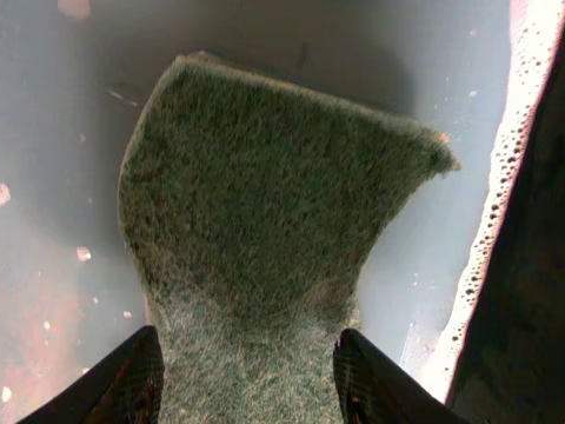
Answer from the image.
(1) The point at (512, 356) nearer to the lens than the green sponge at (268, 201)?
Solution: no
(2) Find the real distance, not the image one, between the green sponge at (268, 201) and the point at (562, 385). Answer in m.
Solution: 0.088 meters
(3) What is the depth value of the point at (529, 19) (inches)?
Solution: 4.2 inches
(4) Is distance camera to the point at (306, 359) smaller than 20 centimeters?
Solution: yes
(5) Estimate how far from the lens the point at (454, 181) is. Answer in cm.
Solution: 11.6 centimeters
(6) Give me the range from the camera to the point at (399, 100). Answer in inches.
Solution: 4.3 inches
